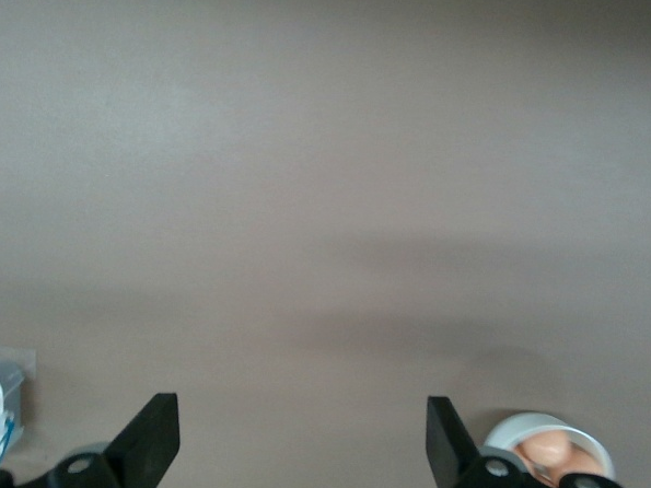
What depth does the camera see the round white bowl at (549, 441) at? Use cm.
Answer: 39.1 cm.
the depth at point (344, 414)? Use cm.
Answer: 43.7 cm.
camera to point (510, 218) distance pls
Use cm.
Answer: 40.6 cm.
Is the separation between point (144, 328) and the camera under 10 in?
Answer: No.
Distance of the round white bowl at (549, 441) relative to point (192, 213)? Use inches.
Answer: 15.9 in.
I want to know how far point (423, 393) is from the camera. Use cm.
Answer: 43.4 cm.
